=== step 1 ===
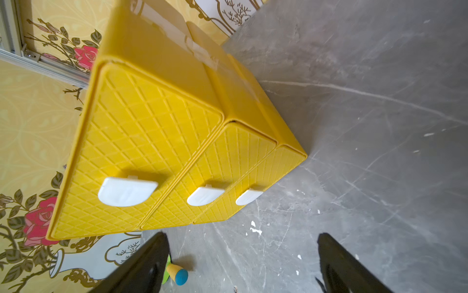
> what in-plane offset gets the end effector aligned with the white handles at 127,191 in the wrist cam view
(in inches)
left: 3.4 in; up: 0.1 in
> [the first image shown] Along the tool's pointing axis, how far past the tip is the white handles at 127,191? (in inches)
1.4 in
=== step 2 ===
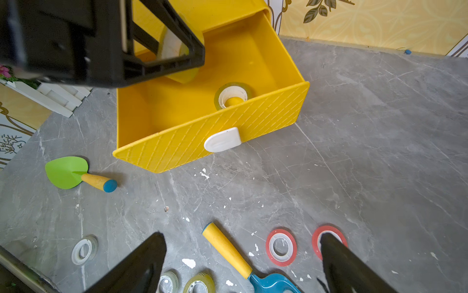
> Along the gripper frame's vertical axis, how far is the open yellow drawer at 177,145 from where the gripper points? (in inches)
up: 0.8 in
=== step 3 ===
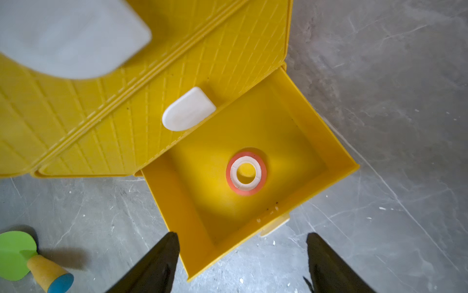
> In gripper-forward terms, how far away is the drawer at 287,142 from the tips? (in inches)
5.2 in
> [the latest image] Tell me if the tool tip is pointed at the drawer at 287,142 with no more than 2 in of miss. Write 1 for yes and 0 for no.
0
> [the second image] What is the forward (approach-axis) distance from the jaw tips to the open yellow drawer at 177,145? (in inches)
3.1 in
